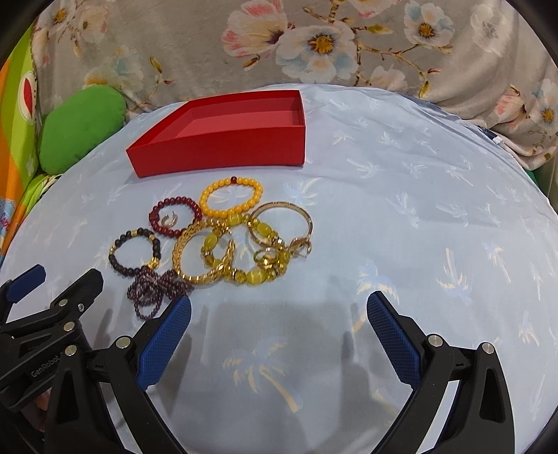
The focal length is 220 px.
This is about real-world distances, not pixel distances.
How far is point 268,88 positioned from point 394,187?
1.470 ft

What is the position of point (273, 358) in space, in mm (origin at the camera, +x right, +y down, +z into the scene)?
(-3, 80, 117)

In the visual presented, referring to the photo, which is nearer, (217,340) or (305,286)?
(217,340)

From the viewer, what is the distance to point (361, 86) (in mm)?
520

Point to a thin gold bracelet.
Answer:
(282, 224)

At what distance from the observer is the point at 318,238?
0.589 ft

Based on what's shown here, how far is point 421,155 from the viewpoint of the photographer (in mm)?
284

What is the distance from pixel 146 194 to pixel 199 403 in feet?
0.80

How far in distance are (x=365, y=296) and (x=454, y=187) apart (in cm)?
23.3

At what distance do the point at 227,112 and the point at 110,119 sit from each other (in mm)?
414

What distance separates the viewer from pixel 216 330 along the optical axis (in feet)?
0.43

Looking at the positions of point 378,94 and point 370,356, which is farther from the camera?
point 378,94

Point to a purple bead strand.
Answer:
(157, 287)

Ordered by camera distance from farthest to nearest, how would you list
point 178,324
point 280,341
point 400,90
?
point 400,90, point 280,341, point 178,324

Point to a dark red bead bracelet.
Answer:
(176, 217)

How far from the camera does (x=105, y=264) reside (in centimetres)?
17.1

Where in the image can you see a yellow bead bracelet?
[231,199]

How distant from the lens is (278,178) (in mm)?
237

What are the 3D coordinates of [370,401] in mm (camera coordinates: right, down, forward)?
(55, 104, 91)

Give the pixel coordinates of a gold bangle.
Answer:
(207,253)

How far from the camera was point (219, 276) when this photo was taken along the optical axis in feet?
0.52

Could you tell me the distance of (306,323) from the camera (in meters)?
0.13
